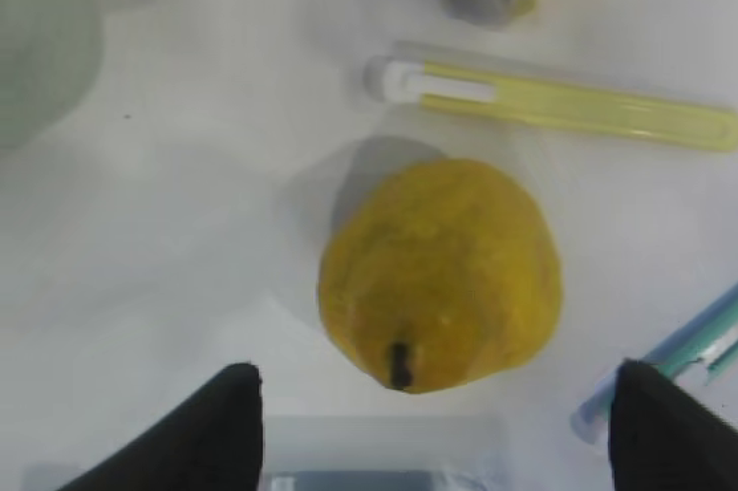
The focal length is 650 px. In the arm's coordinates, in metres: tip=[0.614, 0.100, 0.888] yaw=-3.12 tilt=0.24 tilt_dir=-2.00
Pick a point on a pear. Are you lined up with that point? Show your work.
Pear: at (440, 276)
Spot straight below the gripper: (424, 363)
Gap right in the picture ~ 0.004 m
Gap up in the picture ~ 0.017 m
Picture right, in the arm's axes = (cos(yaw), sin(yaw)) = (cos(-3.12), sin(-3.12)) = (-1.000, -0.022)
Picture up, in the arm's axes = (-sin(yaw), cos(yaw)) = (0.022, -1.000)
Move = gap right * picture right + gap up * picture up = 0.004 * (-1.000, -0.022) + 0.017 * (0.022, -1.000) = (-0.004, -0.017) m
Target = tip + move = (0.614, 0.100) + (-0.004, -0.017) = (0.610, 0.083) m
Length of the move = sqrt((-0.004)**2 + (-0.017)**2) = 0.017 m
Lined up (within 0.02 m)? 0.017 < 0.02, so yes
